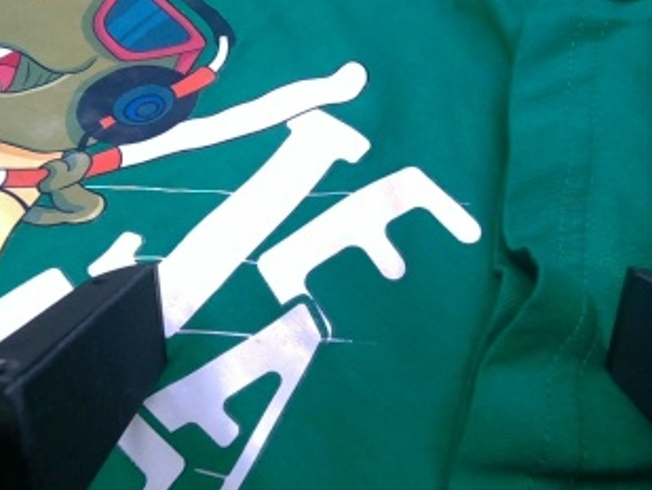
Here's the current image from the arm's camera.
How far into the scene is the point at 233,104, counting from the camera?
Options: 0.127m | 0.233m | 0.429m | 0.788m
0.127m
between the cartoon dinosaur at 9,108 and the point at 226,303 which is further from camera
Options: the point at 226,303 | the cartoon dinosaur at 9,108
the cartoon dinosaur at 9,108
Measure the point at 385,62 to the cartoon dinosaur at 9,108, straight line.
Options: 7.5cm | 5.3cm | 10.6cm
10.6cm
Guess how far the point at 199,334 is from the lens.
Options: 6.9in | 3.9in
3.9in
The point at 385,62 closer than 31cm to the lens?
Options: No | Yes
Yes
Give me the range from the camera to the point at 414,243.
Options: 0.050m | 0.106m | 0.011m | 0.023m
0.106m
